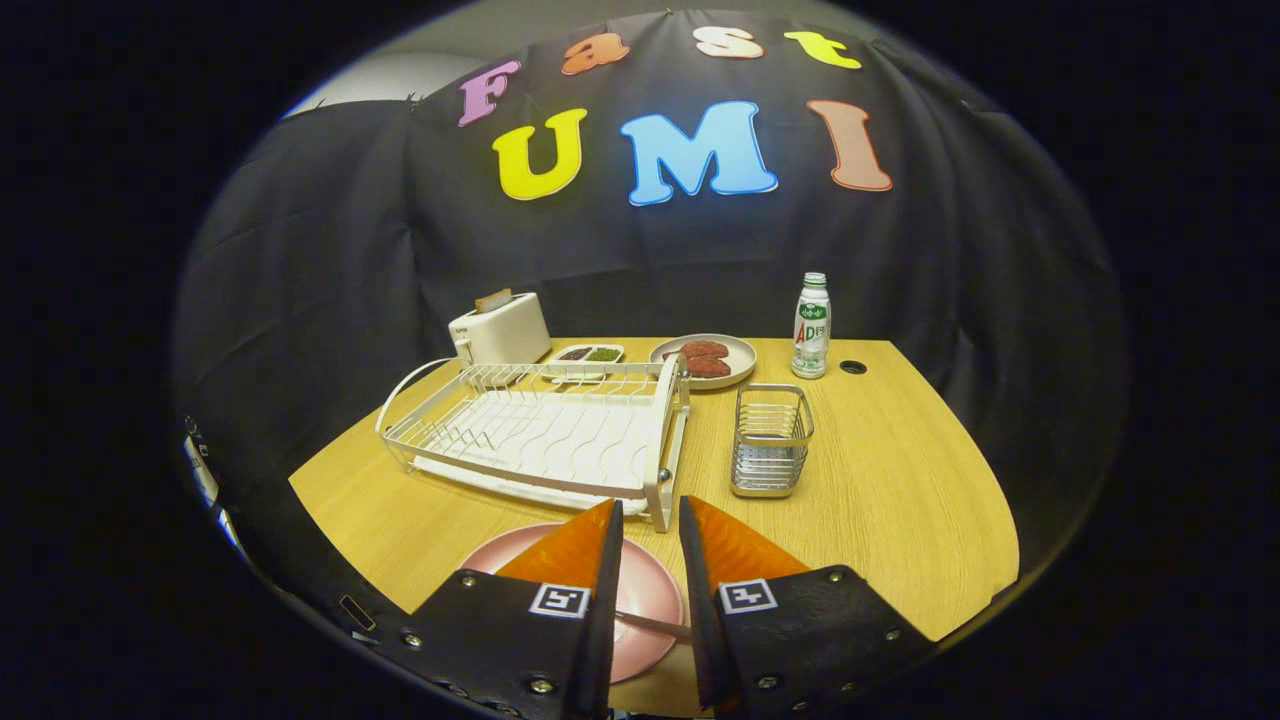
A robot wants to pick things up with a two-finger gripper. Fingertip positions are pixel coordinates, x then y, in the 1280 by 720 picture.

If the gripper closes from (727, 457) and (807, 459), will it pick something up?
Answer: Yes

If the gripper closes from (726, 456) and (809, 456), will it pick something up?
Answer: Yes

